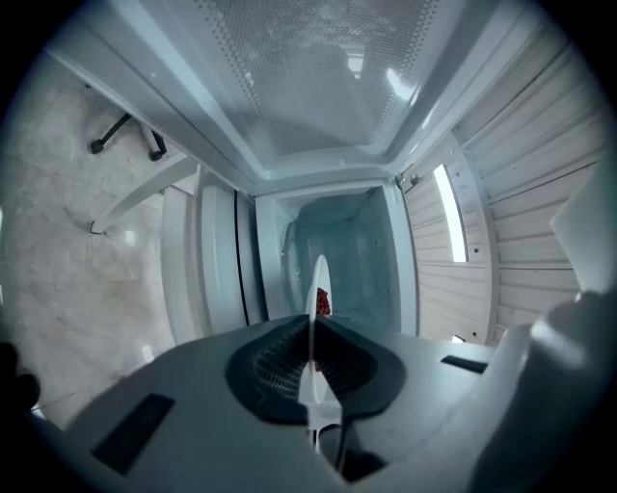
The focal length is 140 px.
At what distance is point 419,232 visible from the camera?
2.494 m

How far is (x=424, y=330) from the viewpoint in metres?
2.378

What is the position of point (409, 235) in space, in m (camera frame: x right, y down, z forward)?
(0.144, -0.014, 0.185)

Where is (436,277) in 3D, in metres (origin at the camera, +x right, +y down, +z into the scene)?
(2.301, 0.592, 2.108)

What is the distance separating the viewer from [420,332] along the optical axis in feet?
8.216

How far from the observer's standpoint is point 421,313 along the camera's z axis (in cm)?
253.9

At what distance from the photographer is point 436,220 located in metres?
1.985

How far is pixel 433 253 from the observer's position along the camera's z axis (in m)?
2.156

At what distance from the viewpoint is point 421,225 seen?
2.409 m

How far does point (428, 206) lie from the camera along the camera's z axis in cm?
211.7

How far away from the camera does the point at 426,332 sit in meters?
2.310
